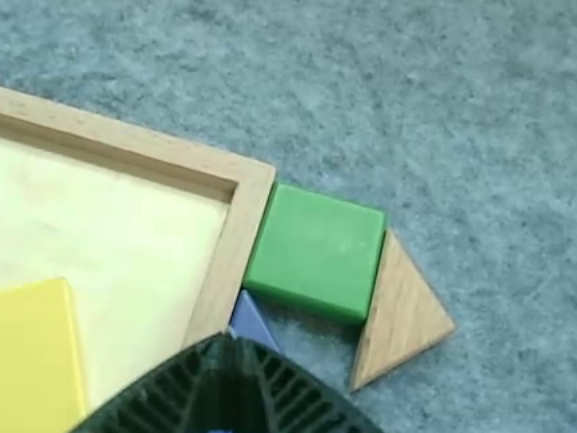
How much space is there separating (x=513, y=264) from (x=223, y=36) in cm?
12.6

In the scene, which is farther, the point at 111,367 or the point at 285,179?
the point at 285,179

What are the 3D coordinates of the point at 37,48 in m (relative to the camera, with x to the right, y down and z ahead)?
(-0.085, -0.057, 0.204)

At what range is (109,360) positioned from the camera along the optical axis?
6.19 inches

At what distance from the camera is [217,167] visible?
0.182 metres

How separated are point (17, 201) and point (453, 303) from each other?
0.132 meters

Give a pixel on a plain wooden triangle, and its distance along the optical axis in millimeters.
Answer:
(399,311), 167 millimeters

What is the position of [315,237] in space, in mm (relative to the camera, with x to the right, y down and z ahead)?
(8, 6, 175)

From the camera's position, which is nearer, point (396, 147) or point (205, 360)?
point (205, 360)

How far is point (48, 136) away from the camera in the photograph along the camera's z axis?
0.183 m

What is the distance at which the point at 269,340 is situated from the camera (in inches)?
6.45

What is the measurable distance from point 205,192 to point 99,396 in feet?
0.218

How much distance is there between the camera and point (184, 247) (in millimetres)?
177

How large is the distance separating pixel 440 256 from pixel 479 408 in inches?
1.81

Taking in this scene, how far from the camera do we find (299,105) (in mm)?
207

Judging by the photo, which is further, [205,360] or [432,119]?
[432,119]

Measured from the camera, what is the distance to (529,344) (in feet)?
0.579

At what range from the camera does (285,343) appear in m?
0.167
